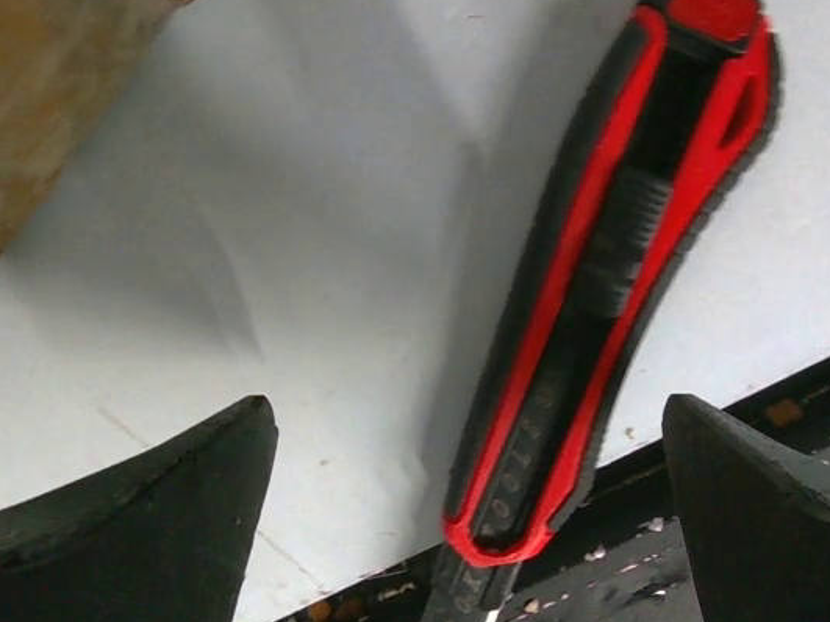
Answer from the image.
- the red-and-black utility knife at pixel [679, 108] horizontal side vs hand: right
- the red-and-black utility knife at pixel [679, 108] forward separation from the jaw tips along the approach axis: 0.043m
